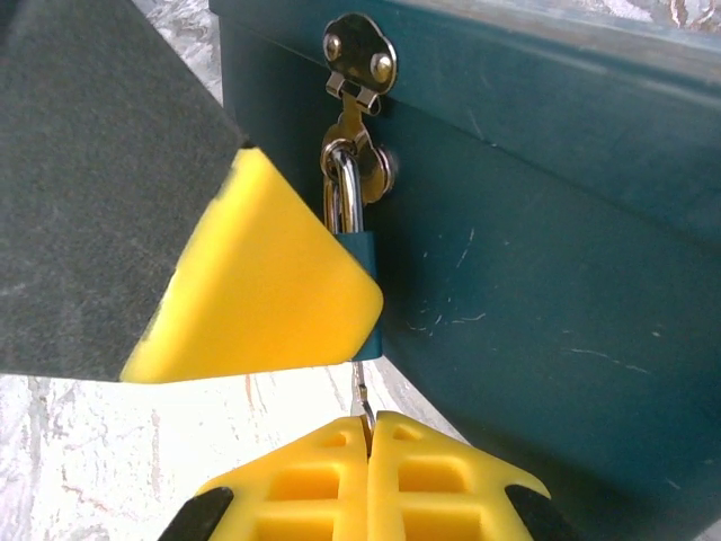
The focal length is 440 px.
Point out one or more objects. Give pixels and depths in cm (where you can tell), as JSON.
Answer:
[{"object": "key", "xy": [362, 396]}, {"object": "hasp", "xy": [358, 56], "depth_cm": 8.0}, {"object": "padlock", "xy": [362, 250], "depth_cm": 8.6}]

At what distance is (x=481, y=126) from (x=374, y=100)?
0.024 meters

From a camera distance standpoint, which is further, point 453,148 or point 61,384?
point 61,384

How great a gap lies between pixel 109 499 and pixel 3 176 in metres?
0.217

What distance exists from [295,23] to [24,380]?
30.3cm

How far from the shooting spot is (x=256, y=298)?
63 millimetres

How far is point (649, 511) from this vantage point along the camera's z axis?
0.071 m

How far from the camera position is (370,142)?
0.088 meters

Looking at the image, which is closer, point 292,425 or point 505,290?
point 505,290

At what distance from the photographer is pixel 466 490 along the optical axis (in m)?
0.066

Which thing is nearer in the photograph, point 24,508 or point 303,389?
point 303,389

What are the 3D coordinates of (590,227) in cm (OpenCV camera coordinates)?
(3.3, -0.6, 6.2)

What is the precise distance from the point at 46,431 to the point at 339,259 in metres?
0.270

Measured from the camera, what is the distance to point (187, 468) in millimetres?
204

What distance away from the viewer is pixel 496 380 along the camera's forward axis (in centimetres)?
8.7

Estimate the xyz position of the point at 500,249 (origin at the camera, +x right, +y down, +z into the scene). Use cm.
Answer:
(2.4, -0.4, 7.6)

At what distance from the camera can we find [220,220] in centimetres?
5.7

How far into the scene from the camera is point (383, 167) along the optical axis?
0.088 meters
